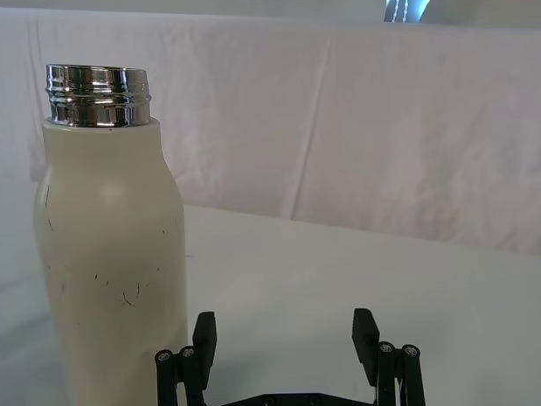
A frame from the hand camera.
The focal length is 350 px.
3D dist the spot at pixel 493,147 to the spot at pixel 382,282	28 cm
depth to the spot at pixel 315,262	44 cm
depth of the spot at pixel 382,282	41 cm
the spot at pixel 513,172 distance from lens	51 cm
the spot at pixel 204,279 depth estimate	39 cm
